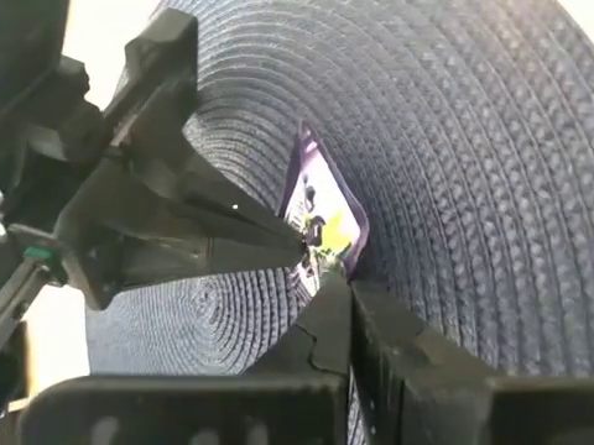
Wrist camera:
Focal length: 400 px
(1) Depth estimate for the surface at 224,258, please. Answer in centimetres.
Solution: 16.8 centimetres or so.
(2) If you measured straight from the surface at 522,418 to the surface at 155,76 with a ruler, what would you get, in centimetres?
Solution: Just about 19.1 centimetres.
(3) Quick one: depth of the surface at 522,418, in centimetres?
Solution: 3.4 centimetres from the camera.
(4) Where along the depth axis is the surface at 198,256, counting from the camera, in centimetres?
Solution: The camera is 16.6 centimetres from the surface at 198,256.
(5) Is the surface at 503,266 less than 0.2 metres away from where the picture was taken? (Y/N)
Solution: Y
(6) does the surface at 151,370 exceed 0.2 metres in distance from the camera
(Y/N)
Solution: Y
